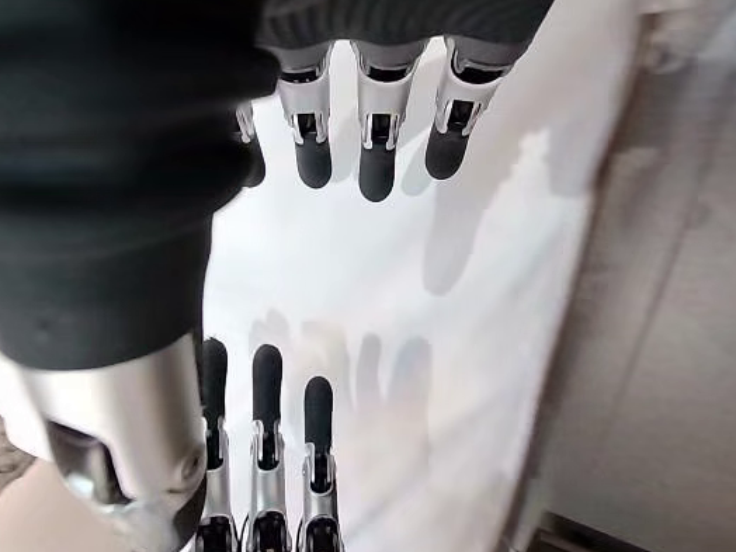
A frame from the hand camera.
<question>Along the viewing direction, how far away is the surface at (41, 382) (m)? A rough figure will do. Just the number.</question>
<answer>0.06</answer>
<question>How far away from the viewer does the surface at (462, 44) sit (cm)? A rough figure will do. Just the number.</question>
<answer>11</answer>
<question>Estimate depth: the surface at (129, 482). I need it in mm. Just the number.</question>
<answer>75</answer>
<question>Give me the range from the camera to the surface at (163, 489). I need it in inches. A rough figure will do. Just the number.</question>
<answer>3</answer>
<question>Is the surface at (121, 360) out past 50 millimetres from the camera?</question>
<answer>Yes</answer>
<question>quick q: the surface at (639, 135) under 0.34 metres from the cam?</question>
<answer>Yes</answer>
